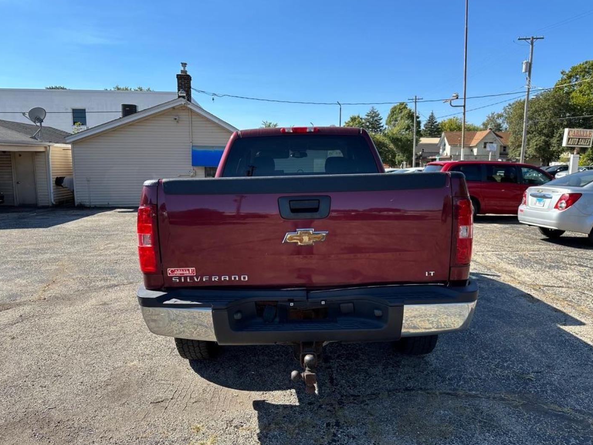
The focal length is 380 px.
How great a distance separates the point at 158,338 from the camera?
380 centimetres

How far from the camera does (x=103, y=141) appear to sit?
16.2 m

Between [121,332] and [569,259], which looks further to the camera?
[569,259]

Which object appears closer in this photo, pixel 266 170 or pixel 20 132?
pixel 266 170

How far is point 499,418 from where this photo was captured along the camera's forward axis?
2.50 m

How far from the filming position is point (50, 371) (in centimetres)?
319

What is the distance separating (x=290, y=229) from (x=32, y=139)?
1742 cm

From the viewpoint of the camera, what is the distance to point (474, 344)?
11.6 feet

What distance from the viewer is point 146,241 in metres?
2.36

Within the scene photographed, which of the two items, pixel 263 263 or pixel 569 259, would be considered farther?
pixel 569 259

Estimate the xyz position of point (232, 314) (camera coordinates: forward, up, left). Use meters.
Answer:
(2.31, -0.55, 0.39)

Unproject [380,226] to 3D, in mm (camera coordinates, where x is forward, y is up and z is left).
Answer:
(2343, -24, -518)

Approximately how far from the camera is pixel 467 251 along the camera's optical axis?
94.2 inches

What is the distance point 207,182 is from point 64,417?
6.17 ft

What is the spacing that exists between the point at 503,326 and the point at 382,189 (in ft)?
8.51

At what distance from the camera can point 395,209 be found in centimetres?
234

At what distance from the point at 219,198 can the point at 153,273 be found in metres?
0.63

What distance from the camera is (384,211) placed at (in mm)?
2336

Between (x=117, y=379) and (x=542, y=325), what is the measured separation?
408 centimetres

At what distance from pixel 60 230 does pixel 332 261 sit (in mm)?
10287

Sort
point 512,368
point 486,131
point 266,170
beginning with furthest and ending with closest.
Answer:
point 486,131, point 266,170, point 512,368

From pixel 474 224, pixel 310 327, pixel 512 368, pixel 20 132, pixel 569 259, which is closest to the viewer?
pixel 310 327

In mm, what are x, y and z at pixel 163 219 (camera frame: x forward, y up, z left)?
(2329, 15, 807)
